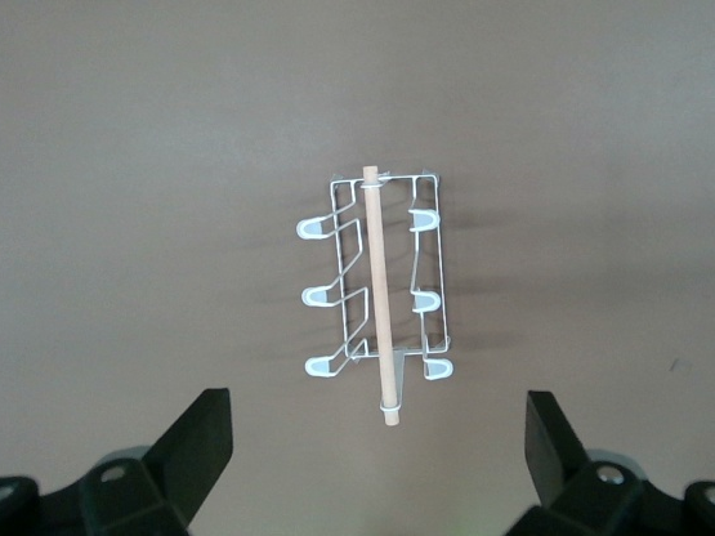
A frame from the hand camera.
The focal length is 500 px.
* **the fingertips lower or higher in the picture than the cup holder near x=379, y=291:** lower
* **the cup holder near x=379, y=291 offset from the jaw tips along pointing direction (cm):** 30
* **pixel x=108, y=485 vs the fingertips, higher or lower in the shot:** lower
